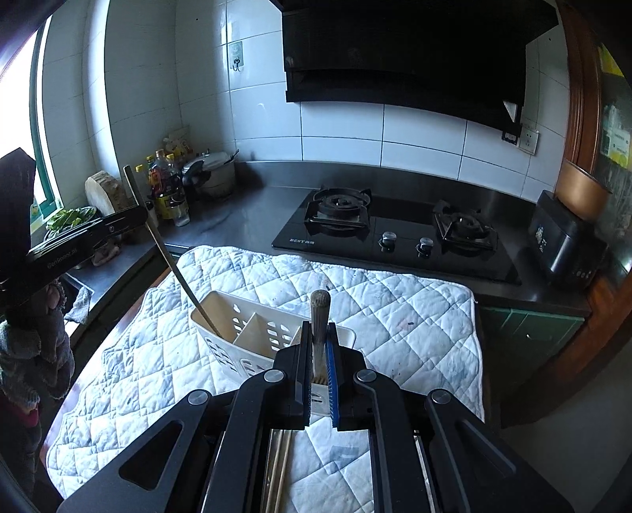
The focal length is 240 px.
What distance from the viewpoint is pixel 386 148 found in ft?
2.78

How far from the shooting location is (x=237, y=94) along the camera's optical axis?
829 mm

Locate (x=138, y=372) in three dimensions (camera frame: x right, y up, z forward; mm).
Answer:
(-337, -197, 341)

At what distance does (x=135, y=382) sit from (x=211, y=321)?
0.795 ft

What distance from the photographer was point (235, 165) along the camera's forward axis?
1029 mm

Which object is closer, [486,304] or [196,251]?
[486,304]

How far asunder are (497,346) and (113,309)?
1.23 metres

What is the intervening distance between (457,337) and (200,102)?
4.381ft

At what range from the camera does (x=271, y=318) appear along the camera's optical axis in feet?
0.96

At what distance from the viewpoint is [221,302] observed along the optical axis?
313 millimetres

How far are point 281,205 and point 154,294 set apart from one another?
0.57 meters

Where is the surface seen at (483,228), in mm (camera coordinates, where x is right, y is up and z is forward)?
(546, 131, 644)

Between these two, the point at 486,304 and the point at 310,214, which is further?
the point at 310,214

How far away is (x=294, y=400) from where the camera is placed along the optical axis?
0.07 m

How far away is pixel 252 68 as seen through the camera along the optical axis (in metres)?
0.74

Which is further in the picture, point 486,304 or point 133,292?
point 133,292

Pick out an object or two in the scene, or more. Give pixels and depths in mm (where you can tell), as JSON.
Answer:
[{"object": "black appliance", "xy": [565, 240]}, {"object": "pot", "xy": [219, 179], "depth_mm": 914}, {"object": "black two-burner gas stove", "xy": [395, 229]}, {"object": "white quilted cloth", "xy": [395, 308], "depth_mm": 456}]

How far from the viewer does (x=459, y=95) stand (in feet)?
1.87
